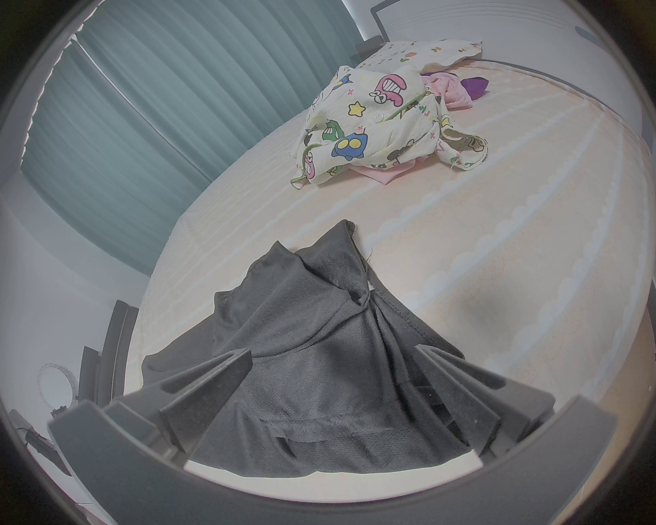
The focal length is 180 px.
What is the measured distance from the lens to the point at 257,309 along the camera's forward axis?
0.564 ft

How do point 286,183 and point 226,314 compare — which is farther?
point 286,183

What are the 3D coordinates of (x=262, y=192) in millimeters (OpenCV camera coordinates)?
(-158, -170, 394)

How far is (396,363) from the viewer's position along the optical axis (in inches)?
4.07

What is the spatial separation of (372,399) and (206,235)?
55.4 centimetres

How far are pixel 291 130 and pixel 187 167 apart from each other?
1126mm

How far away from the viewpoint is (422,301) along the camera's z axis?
0.424ft

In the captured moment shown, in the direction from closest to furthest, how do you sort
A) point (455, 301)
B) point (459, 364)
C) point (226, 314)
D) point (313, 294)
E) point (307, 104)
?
1. point (459, 364)
2. point (455, 301)
3. point (313, 294)
4. point (226, 314)
5. point (307, 104)

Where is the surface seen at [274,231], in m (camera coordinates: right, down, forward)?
(-0.086, -0.052, 0.277)

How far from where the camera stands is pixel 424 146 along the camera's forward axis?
6.53 inches

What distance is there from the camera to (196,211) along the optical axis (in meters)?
0.76

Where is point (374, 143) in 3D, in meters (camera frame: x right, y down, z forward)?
(0.052, -0.134, 0.171)

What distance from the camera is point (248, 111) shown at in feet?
3.28

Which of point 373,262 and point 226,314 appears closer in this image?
point 373,262

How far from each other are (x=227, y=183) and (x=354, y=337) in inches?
33.74

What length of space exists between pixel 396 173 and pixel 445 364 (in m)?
0.21

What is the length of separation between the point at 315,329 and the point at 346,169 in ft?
0.80

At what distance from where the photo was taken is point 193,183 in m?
1.23

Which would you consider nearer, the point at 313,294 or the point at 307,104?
the point at 313,294

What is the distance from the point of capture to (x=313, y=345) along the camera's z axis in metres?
0.14

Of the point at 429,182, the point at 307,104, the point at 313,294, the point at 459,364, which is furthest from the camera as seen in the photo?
the point at 307,104

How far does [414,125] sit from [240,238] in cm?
33.7

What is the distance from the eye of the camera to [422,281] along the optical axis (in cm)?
13.7
